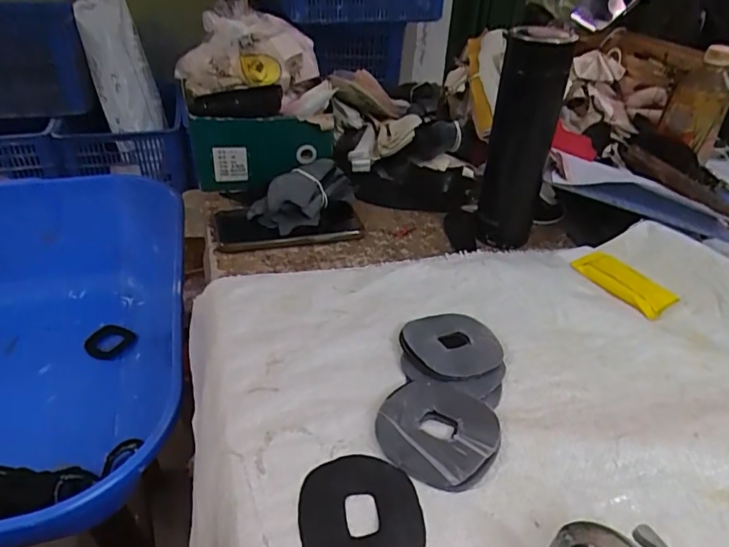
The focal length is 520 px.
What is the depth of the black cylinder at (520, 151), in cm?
57.5
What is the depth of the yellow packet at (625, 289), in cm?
54.2
